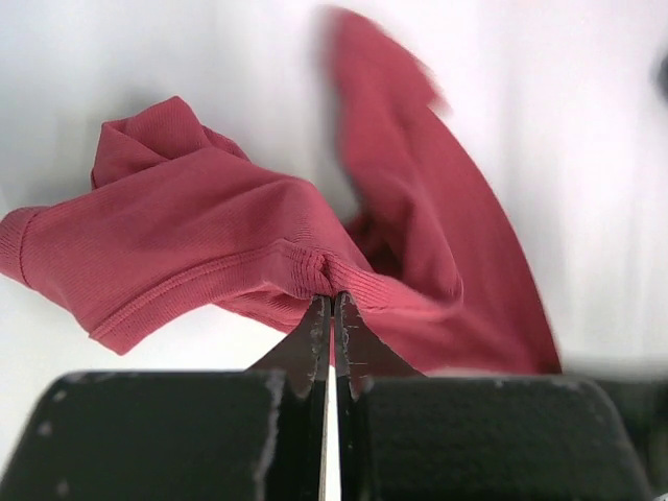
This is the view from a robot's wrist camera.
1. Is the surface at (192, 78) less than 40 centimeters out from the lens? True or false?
True
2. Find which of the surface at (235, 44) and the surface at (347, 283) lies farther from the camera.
Looks like the surface at (235, 44).
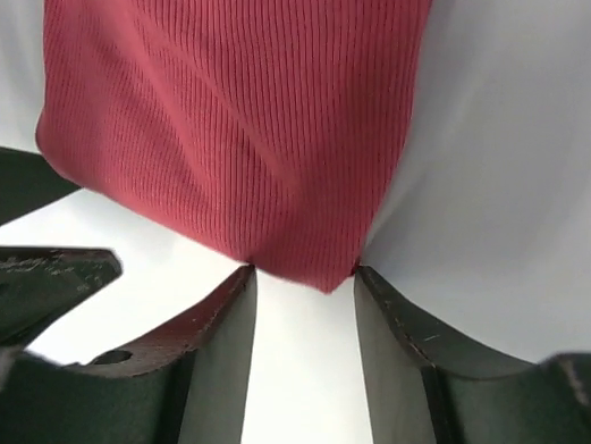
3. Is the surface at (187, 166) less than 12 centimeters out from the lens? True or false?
False
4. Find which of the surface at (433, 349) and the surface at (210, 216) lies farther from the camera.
Looks like the surface at (210, 216).
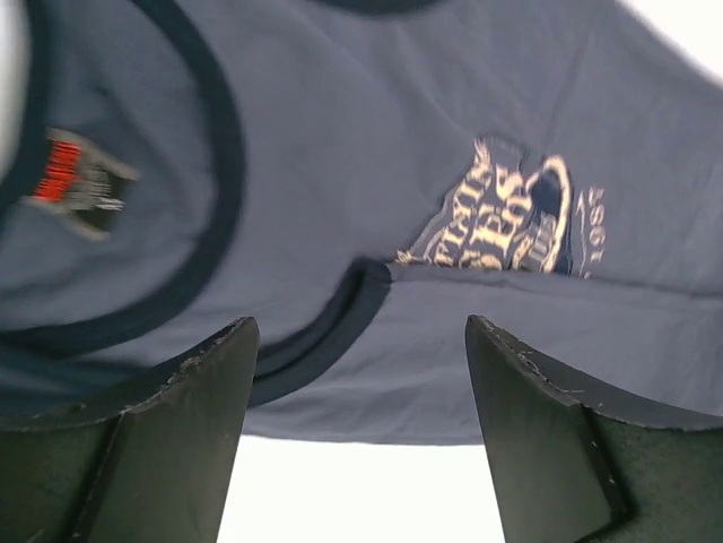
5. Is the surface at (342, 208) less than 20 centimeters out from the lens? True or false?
False
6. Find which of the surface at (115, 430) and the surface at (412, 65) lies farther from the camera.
Looks like the surface at (412, 65).
